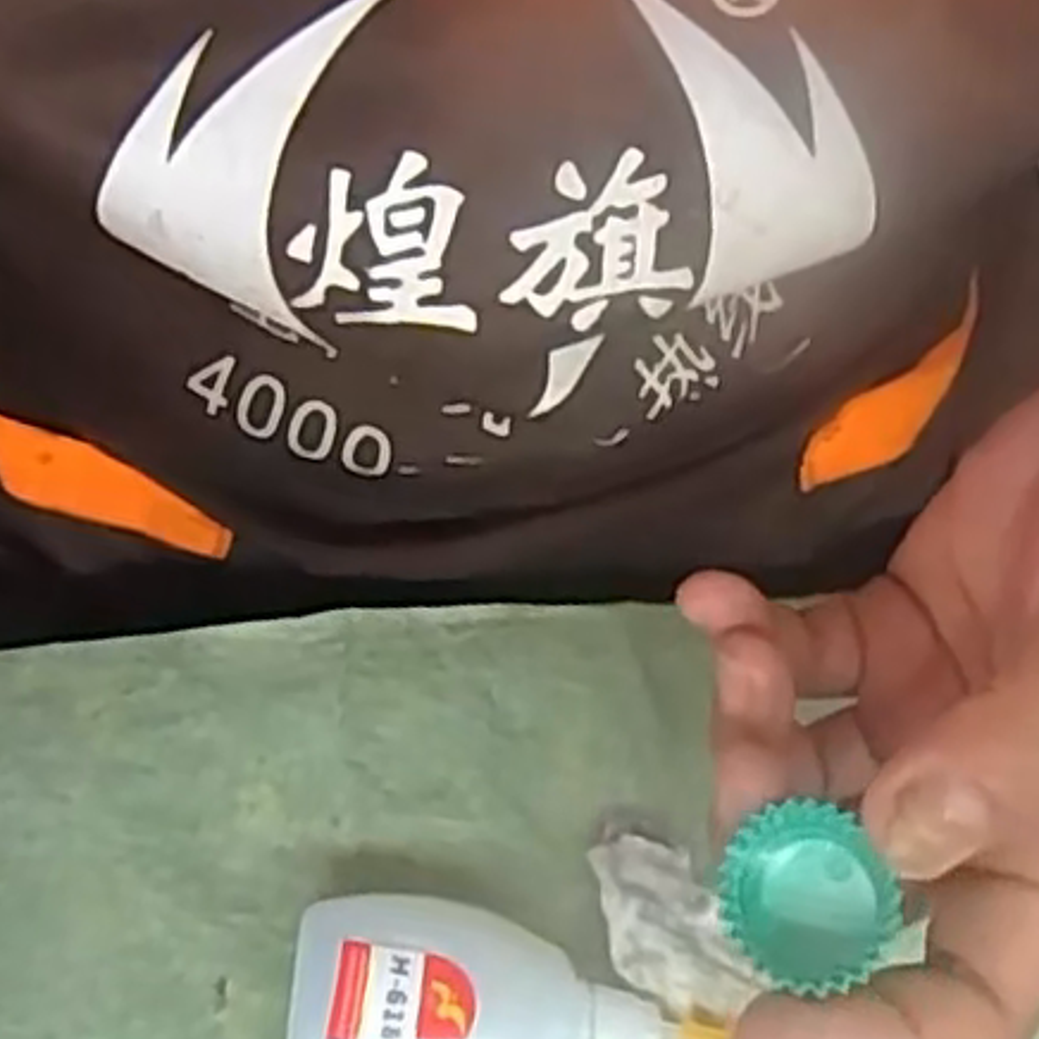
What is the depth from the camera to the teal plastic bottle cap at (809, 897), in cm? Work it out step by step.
Edges: (809, 799), (809, 997)
Real span across the view ≈ 3.6 cm
Apparent span = 997 - 799 = 198 px
Focal length ≈ 1350 px
Depth = focal length × real span / apparent span = 1350 × 3.6 / 198 = 24.5 cm
